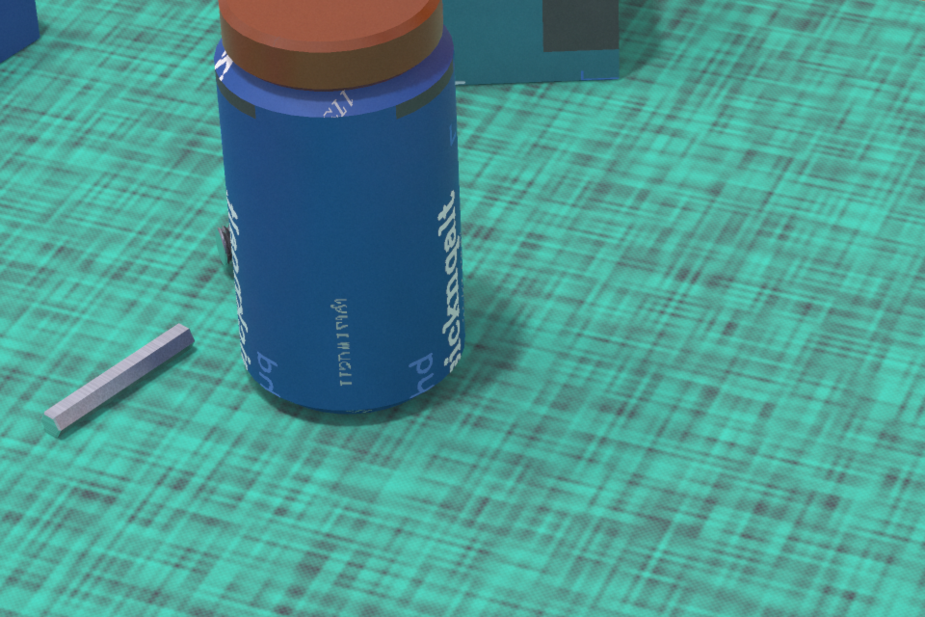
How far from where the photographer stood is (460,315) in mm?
869

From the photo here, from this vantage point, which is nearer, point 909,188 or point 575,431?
point 575,431

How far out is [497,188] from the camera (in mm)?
955

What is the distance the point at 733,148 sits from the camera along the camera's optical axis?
96.8 cm

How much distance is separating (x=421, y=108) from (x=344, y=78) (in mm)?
25

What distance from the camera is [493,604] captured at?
31.51 inches

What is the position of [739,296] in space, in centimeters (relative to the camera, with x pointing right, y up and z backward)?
(8.1, 0.4, -90.5)

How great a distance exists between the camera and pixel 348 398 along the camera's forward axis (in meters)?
0.856

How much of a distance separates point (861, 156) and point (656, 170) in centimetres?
6.4

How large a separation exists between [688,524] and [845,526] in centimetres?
4.1

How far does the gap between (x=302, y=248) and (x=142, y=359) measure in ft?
0.249

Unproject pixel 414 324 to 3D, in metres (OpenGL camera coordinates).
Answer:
(-0.013, -0.004, -0.848)

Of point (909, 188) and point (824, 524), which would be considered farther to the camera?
point (909, 188)

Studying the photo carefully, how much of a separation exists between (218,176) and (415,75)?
16.9cm

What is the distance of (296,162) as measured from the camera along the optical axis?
811 mm

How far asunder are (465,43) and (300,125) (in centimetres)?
19.7

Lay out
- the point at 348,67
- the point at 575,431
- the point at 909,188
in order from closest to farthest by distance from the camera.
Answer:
the point at 348,67, the point at 575,431, the point at 909,188

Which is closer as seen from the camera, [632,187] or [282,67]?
[282,67]

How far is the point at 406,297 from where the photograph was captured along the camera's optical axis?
0.841m

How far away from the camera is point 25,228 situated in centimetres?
94.6

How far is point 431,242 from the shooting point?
838 mm

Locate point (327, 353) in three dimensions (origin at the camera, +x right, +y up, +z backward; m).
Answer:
(-0.037, -0.012, -0.847)

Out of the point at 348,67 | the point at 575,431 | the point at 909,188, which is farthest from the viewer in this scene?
the point at 909,188
